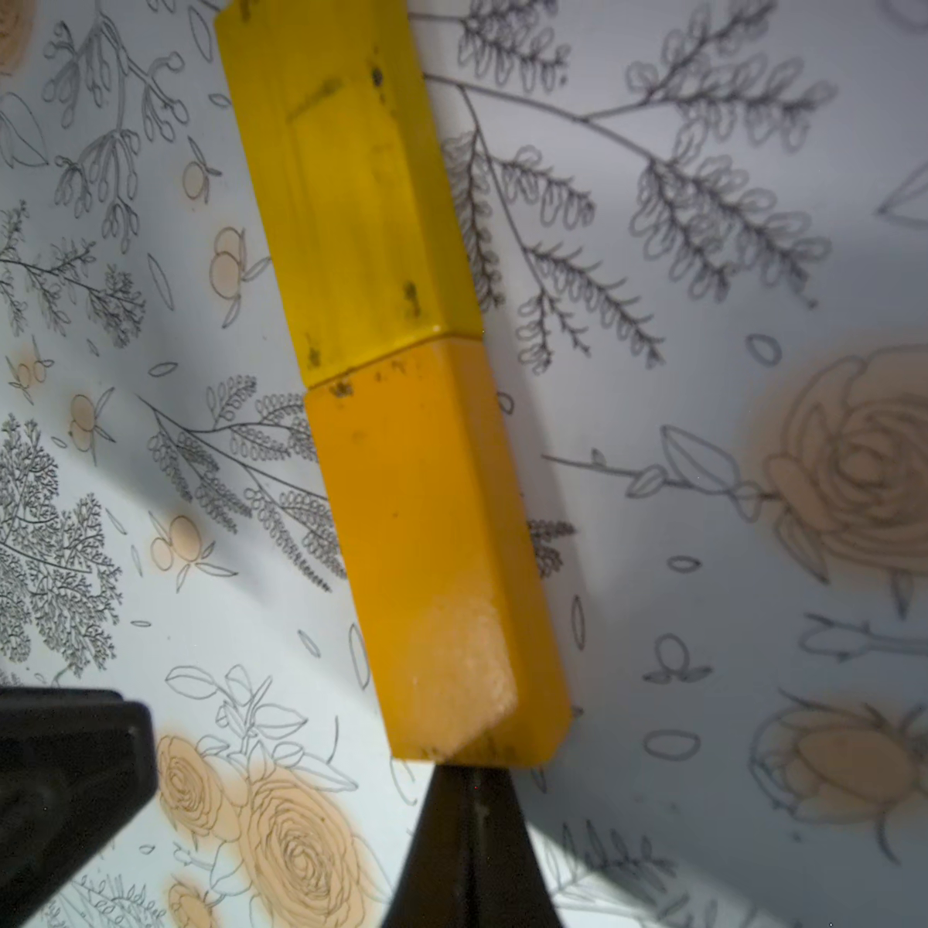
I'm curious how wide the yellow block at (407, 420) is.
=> I'd put it at 3.1 cm.
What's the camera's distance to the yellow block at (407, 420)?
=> 8.1 cm or so.
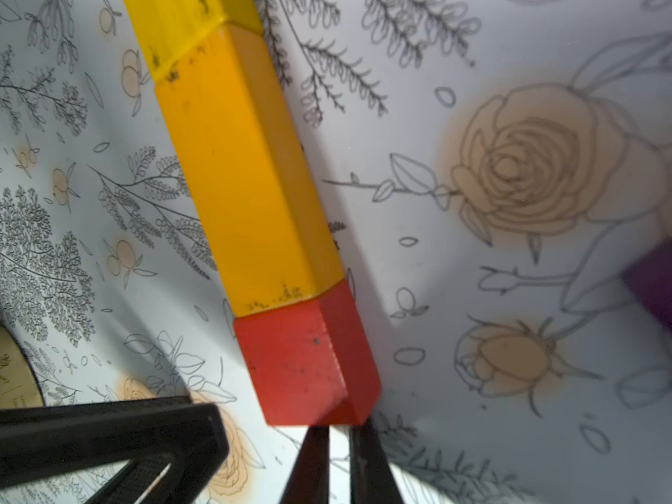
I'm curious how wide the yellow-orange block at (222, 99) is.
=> I'd put it at 3.0 cm.
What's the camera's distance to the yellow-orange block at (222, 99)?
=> 7.9 cm or so.
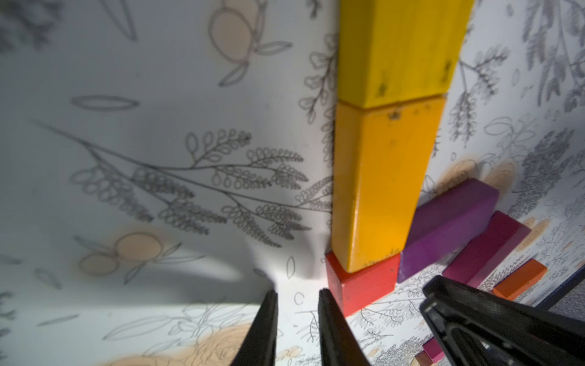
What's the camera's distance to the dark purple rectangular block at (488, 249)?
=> 13.9 cm or so.
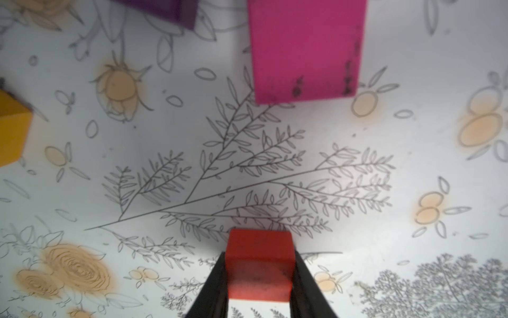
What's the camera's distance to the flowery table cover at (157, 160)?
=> 7.8 cm or so.
